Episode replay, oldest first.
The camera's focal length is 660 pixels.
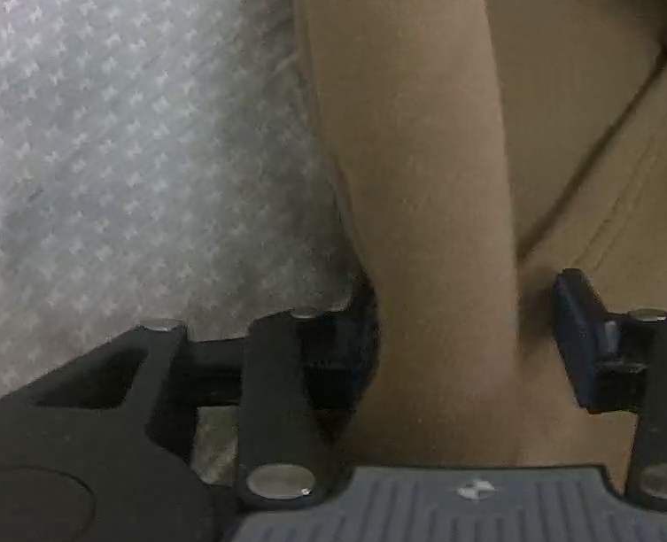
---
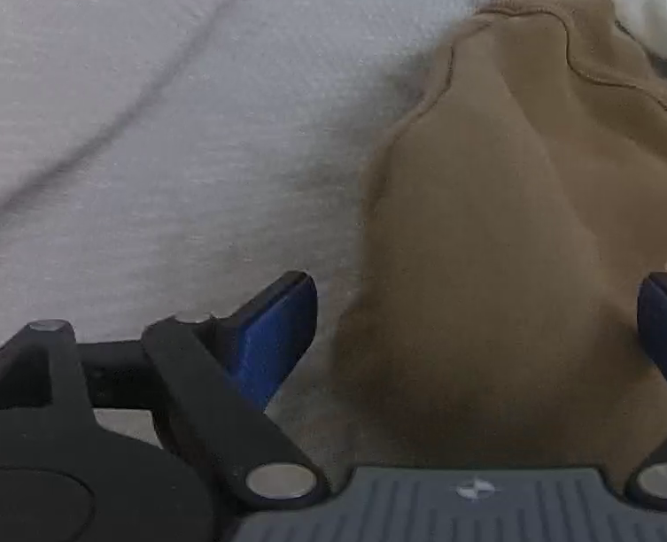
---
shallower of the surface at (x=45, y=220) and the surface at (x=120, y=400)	the surface at (x=120, y=400)
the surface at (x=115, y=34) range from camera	233 mm
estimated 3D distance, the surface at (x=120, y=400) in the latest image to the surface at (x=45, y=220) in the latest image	113 mm
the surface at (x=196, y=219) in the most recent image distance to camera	225 mm
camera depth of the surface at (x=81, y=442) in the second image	74 mm
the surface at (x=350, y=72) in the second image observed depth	298 mm
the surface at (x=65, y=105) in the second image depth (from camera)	211 mm
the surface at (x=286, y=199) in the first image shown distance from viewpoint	164 mm
